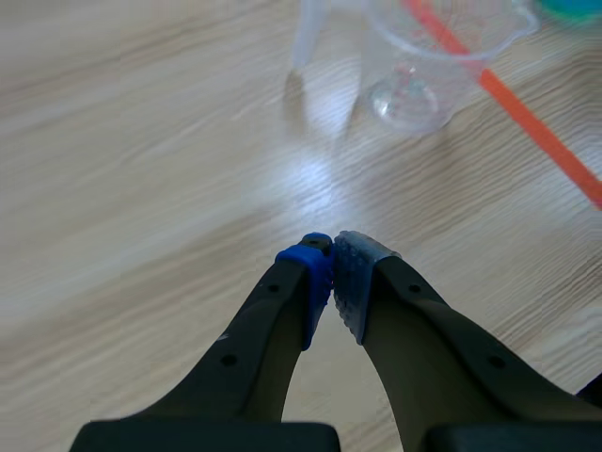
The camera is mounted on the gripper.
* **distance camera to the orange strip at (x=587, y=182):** 0.284 m.
